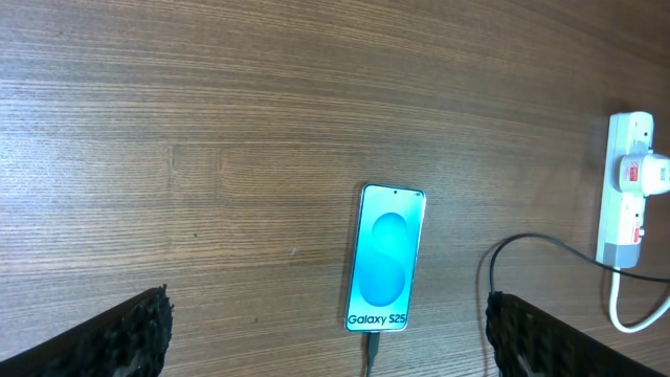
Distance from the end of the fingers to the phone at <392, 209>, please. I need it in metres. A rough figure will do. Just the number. 0.25
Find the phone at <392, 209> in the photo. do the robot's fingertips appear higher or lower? lower
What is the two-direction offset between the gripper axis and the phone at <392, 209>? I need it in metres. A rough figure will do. 0.06 to the right; 0.09 down
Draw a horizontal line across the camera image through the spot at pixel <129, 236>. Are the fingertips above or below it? below
